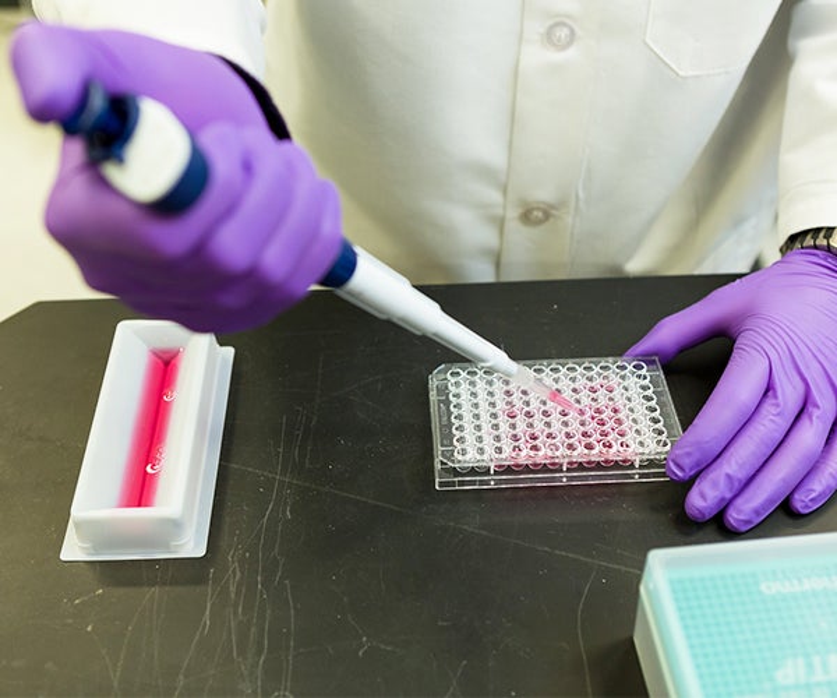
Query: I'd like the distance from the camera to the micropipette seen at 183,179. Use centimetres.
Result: Estimated at 49.2 centimetres.
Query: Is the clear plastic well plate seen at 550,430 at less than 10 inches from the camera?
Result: Nope.
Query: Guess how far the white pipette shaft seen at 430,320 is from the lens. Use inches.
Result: Around 24.9 inches.
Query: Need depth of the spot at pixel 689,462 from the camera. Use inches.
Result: Its depth is about 26.4 inches.
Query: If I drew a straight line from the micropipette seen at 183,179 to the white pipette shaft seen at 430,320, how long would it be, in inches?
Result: Approximately 6.9 inches.
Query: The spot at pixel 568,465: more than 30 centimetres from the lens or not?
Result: Yep.
